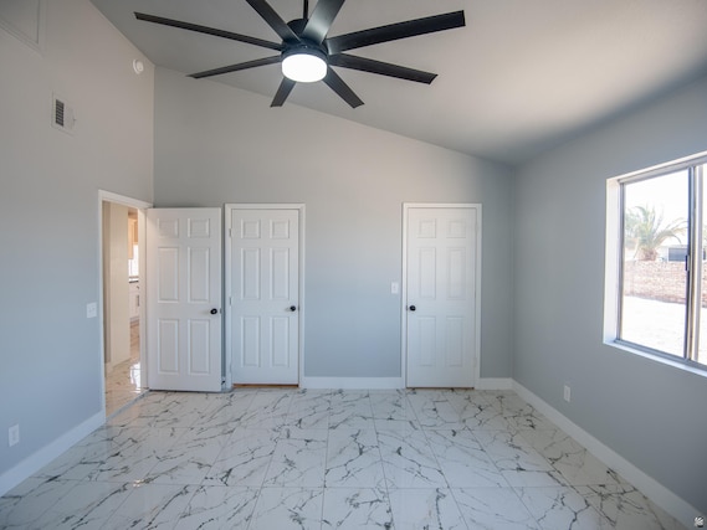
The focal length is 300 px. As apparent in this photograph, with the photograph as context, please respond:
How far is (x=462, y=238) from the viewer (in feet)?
11.5

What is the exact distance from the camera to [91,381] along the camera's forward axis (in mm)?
2430

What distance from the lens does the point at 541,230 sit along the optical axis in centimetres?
311

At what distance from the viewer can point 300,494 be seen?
1.87 m

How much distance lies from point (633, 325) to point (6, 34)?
4.65 metres

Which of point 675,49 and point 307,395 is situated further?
point 307,395

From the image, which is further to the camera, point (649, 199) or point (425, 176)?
point (425, 176)

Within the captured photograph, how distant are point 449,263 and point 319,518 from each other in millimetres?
2666

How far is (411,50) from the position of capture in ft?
6.71

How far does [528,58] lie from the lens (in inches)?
74.5

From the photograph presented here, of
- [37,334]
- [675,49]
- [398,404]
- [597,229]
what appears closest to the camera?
[675,49]

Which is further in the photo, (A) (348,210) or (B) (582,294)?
(A) (348,210)

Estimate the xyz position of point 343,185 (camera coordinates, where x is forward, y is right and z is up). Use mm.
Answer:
(3399, -130, 906)

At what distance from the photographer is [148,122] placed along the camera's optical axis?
314cm

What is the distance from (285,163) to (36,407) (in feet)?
9.66

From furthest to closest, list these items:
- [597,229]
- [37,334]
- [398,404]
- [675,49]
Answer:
1. [398,404]
2. [597,229]
3. [37,334]
4. [675,49]

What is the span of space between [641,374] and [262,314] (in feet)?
10.6

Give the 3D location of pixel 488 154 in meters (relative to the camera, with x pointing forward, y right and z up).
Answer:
(3.35, 1.46, 1.21)

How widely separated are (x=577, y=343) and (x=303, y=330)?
2.58 meters

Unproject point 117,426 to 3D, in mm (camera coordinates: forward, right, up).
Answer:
(2529, -2106, -1434)

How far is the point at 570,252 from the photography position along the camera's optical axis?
2737 millimetres

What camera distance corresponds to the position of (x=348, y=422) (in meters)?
2.74

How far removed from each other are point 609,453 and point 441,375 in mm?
1498
